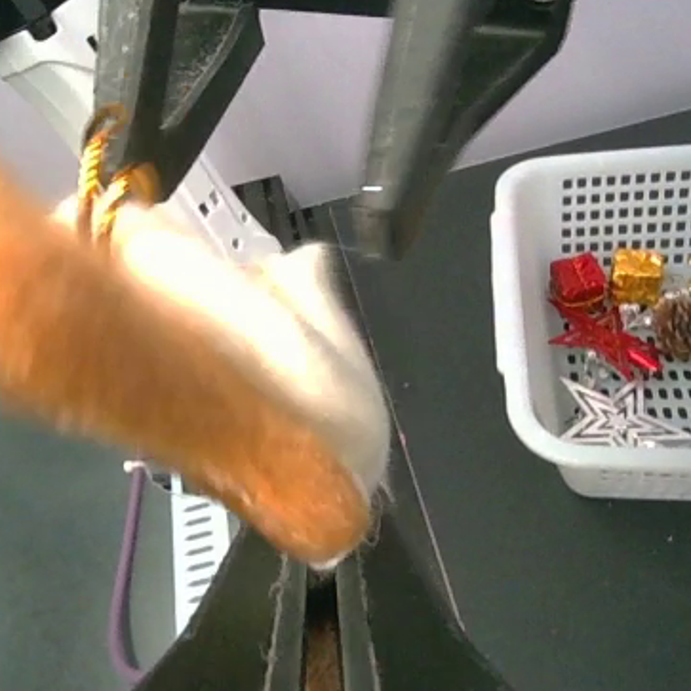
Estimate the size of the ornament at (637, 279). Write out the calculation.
True span ≈ 4.1 cm
Edges: (637, 250), (637, 303)
Apparent span = 303 − 250 = 53 px
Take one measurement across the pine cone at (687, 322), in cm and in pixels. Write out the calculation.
True span ≈ 4.7 cm
Edges: (687, 294), (687, 360)
Apparent span = 360 − 294 = 66 px
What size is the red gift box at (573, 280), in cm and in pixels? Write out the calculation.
True span ≈ 3.9 cm
Edges: (551, 280), (606, 280)
Apparent span = 606 − 551 = 55 px
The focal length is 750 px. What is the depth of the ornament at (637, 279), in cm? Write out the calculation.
Distance from the camera = focal length × true span / apparent span = 750 × 4.1 / 53 = 58.0 cm
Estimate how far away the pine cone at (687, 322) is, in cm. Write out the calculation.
Distance from the camera = focal length × true span / apparent span = 750 × 4.7 / 66 = 53.4 cm
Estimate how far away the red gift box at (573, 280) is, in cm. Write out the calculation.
Distance from the camera = focal length × true span / apparent span = 750 × 3.9 / 55 = 53.2 cm
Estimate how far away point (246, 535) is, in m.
0.075
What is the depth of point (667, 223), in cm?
56.5
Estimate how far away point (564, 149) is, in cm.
75.2
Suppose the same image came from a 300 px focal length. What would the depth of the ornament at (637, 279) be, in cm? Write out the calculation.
Distance from the camera = focal length × true span / apparent span = 300 × 4.1 / 53 = 23.2 cm
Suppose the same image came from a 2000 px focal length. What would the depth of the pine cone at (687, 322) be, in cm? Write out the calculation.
Distance from the camera = focal length × true span / apparent span = 2000 × 4.7 / 66 = 142.4 cm
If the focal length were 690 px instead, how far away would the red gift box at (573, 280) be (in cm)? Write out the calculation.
Distance from the camera = focal length × true span / apparent span = 690 × 3.9 / 55 = 48.9 cm
